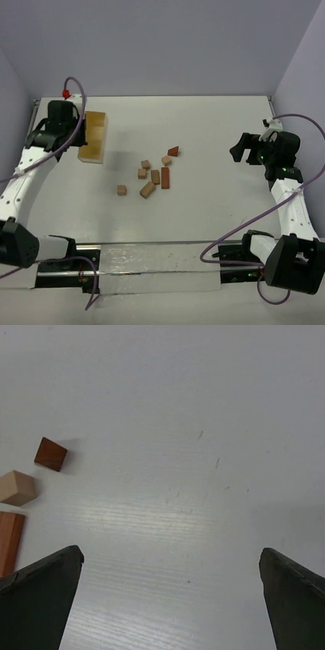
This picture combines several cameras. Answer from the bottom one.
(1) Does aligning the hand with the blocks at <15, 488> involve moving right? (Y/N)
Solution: N.
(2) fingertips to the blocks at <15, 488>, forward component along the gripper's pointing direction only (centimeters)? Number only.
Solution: 16.8
